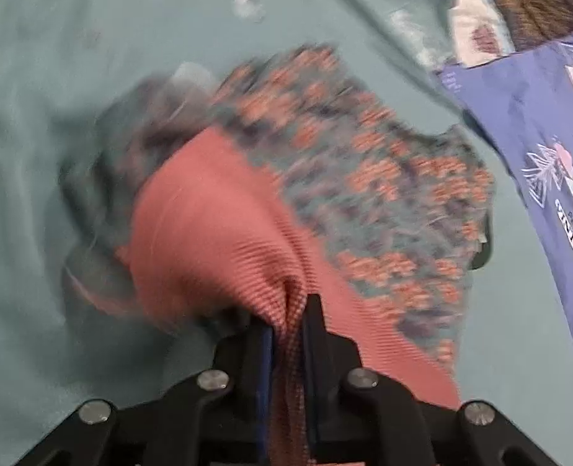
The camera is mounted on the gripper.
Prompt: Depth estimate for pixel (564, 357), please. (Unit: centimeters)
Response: About 28.3 centimeters.

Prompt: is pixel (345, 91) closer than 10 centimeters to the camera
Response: No.

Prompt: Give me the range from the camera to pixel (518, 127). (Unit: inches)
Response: About 23.7 inches.

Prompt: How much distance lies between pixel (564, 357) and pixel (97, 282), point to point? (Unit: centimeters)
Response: About 38.6 centimeters.

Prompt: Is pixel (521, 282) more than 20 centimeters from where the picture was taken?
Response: Yes.

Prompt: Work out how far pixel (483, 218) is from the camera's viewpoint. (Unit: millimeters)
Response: About 295 millimeters.

